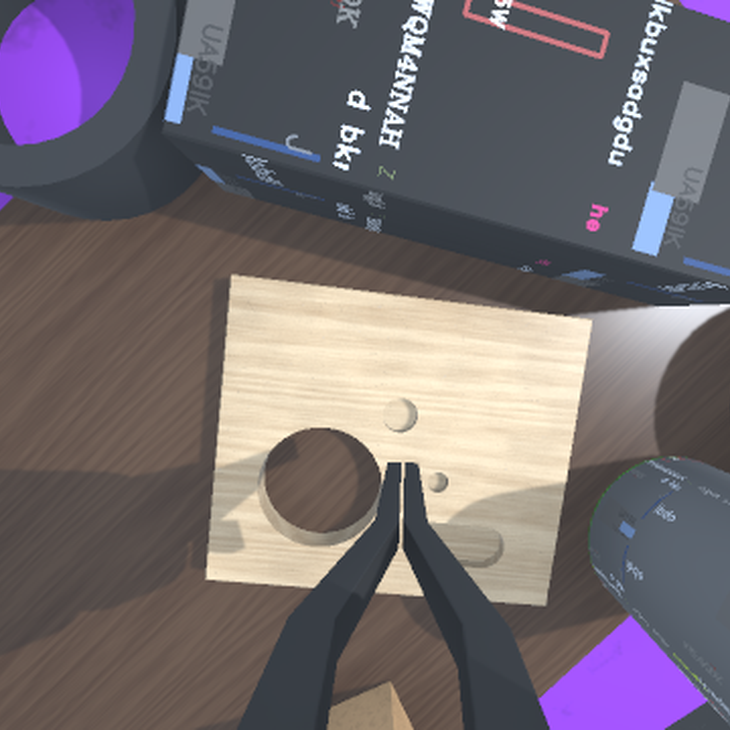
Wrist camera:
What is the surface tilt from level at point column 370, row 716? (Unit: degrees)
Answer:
90 degrees
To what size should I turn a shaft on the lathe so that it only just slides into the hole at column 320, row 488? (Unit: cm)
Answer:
5.1 cm
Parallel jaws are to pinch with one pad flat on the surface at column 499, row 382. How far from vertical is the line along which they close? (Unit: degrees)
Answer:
0 degrees
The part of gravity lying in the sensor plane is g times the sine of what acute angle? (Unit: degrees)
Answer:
6 degrees
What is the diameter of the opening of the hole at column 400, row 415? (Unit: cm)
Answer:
1.5 cm
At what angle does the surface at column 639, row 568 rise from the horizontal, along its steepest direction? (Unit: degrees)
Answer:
90 degrees
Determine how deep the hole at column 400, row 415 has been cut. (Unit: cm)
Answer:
0.4 cm
